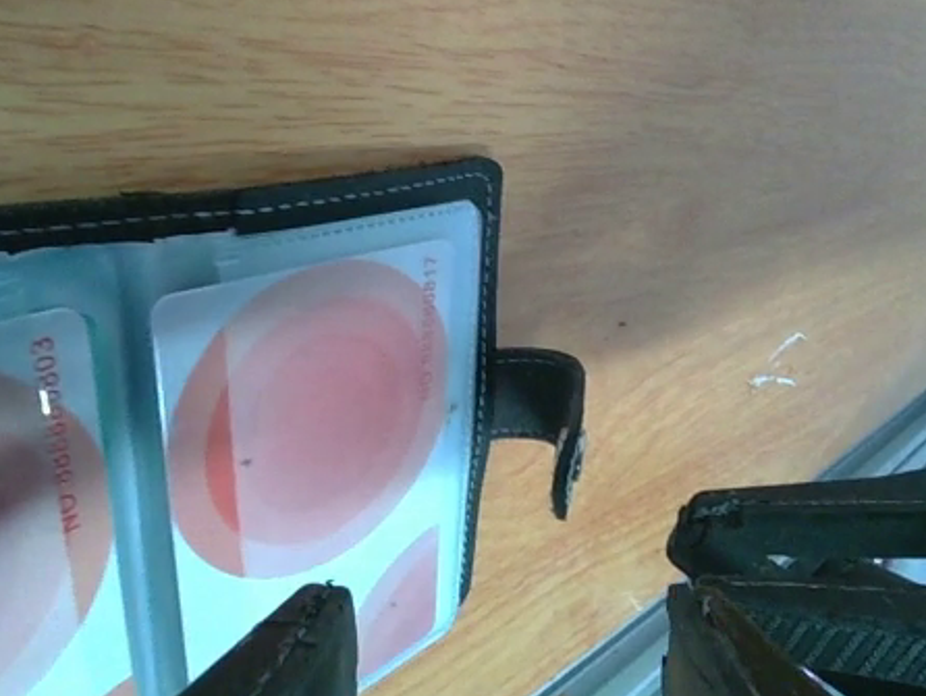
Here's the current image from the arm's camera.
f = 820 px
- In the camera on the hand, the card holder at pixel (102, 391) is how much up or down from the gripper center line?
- 0.9 in up
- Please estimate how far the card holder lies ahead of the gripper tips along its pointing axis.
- approximately 0.7 in
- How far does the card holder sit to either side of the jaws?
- 2.0 in left
